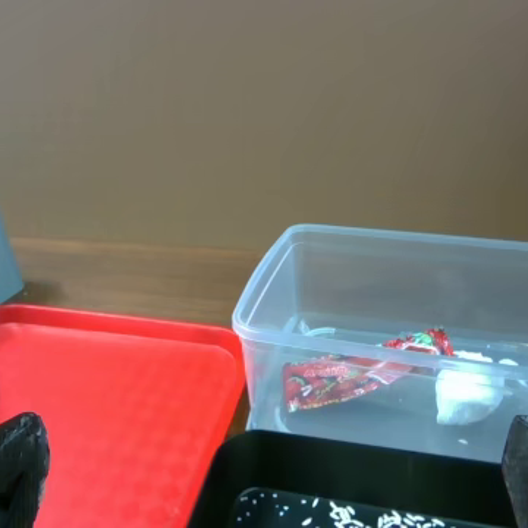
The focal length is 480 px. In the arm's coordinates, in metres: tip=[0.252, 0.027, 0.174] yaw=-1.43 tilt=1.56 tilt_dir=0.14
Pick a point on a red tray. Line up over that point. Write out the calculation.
Red tray: at (128, 382)
Spot straight below the gripper: below the image
Gap right in the image ≈ -0.122 m
Gap up in the image ≈ 0.244 m
Image right, in the arm's axes = (cos(yaw), sin(yaw)) = (cos(-1.43), sin(-1.43)) = (0.140, -0.990)
Image up, in the arm's axes = (-sin(yaw), cos(yaw)) = (0.990, 0.140)
Move = gap right * image right + gap up * image up = -0.122 * (0.140, -0.990) + 0.244 * (0.990, 0.140) = (0.224, 0.155) m
Goal = tip + move = (0.252, 0.027) + (0.224, 0.155) = (0.476, 0.182) m
Length of the move = sqrt(0.224^2 + 0.155^2) = 0.272 m
Lined up to begin with (within 0.02 m)? 0.272 >= 0.02, so no
